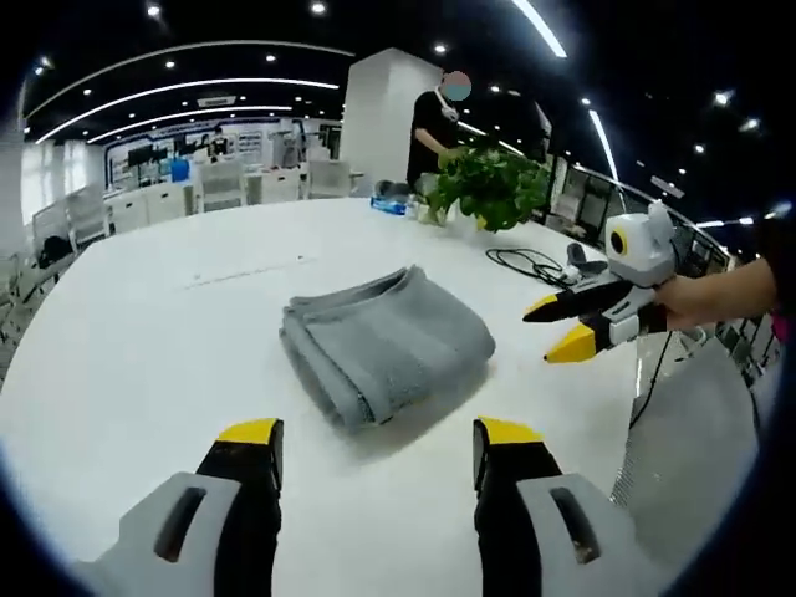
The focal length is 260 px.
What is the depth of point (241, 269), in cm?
42.0
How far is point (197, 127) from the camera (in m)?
3.676
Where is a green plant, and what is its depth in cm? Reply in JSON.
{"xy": [499, 185], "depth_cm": 63.1}
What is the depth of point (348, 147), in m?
3.349
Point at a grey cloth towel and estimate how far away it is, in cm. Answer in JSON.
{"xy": [377, 345], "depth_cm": 23.7}
